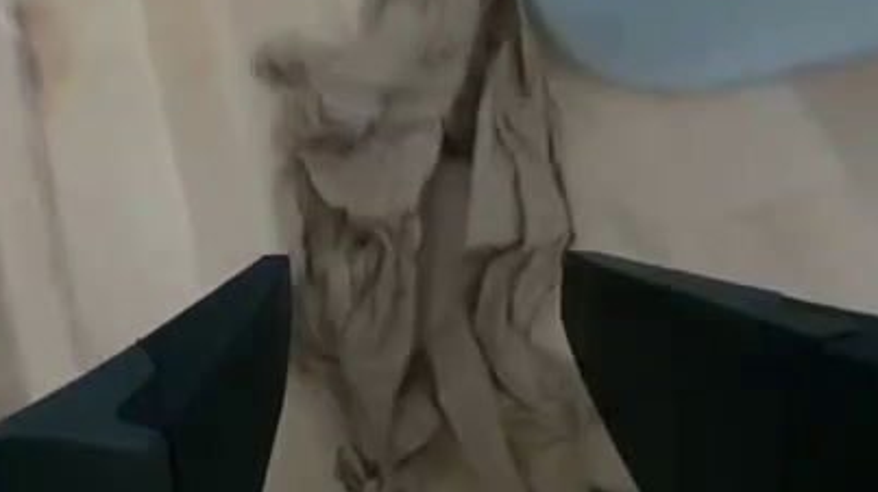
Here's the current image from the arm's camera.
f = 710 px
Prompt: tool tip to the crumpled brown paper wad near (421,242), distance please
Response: 0.8 in

